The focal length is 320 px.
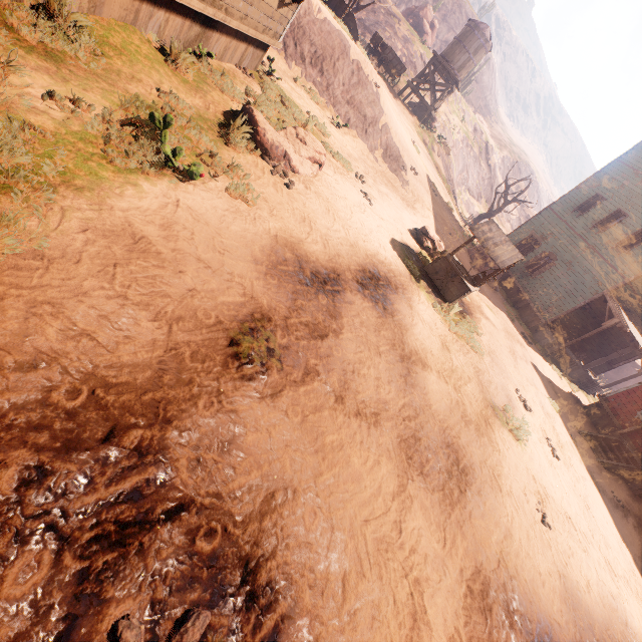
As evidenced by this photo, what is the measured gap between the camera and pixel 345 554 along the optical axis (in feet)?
9.72

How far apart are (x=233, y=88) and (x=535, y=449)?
11209 millimetres

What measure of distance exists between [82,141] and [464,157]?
43546 millimetres

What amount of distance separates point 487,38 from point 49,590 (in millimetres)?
32017

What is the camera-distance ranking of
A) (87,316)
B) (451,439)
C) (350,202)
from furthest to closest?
(350,202) > (451,439) > (87,316)

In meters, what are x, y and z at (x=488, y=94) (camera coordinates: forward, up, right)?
(62.25, 43.87, 32.39)

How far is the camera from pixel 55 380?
2.21 metres

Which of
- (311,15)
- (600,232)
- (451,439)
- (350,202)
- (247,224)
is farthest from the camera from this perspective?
(600,232)

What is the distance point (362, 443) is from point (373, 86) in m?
17.2

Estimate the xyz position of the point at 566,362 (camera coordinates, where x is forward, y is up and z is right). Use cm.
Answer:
(1781, -231, 1361)

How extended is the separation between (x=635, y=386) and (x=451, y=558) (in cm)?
1753

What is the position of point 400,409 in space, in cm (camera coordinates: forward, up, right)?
(494, -137, 123)

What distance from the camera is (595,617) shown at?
534cm

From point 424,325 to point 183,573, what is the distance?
22.0 feet

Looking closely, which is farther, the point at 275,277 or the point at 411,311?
the point at 411,311

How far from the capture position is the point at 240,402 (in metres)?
3.09

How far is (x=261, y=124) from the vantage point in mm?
6359

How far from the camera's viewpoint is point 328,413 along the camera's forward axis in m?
3.84

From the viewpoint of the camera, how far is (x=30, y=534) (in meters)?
1.76

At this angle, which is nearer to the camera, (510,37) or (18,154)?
(18,154)

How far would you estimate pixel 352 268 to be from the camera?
6.69m

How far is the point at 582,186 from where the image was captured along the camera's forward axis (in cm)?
2047

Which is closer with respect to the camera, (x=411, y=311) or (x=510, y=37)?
(x=411, y=311)
